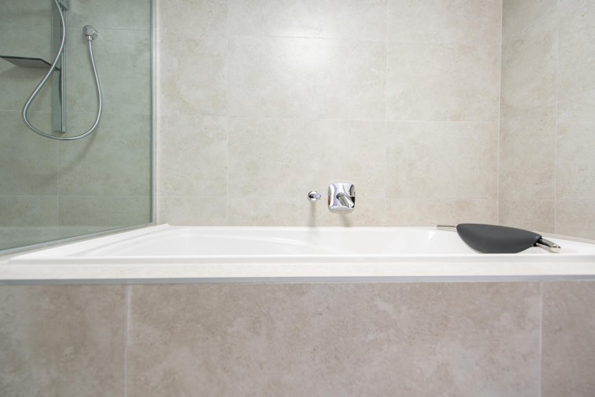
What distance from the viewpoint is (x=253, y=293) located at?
20.7 inches

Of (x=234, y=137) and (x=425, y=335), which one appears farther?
(x=234, y=137)

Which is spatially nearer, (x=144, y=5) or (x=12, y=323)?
(x=12, y=323)

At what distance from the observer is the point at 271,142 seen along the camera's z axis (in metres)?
1.38

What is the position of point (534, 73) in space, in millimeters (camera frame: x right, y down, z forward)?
(1108, -585, 1252)

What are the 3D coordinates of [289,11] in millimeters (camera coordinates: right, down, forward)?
(-42, -949, 1358)

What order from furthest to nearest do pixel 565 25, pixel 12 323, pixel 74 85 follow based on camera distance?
pixel 565 25
pixel 74 85
pixel 12 323

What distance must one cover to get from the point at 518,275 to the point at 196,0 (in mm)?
1681

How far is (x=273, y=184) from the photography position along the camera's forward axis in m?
1.38

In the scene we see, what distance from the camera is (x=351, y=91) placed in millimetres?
1387

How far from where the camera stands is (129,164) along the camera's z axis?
1.22 m

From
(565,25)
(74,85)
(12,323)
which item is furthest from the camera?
(565,25)

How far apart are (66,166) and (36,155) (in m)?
0.11

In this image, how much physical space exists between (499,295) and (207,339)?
1.93 ft

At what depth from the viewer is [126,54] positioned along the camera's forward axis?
118 centimetres

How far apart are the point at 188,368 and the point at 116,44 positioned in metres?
1.30

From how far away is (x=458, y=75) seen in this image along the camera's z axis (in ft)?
4.68

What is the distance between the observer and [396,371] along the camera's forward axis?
535 mm

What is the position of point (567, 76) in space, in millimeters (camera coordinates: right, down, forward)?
(1111, -503, 1103)

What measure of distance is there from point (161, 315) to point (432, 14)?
1769mm

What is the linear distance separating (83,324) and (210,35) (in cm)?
135

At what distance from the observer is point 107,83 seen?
3.57ft

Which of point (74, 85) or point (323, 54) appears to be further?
point (323, 54)
